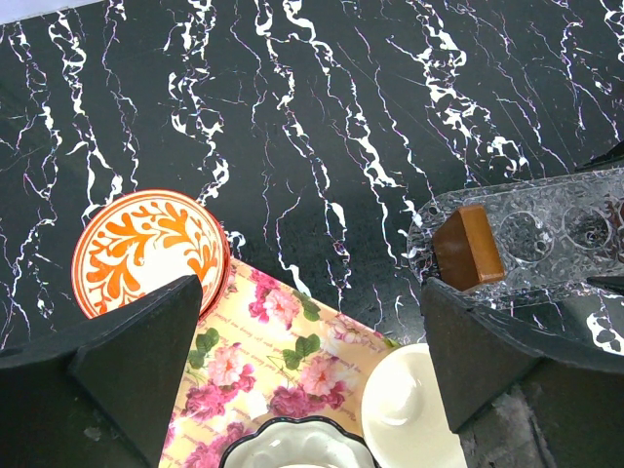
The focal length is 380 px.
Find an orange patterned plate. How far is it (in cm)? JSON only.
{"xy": [152, 238], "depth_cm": 32.8}
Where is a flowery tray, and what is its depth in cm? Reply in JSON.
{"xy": [274, 353], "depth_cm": 33.0}
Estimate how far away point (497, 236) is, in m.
0.287
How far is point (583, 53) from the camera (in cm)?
41.7
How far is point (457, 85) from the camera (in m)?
0.408
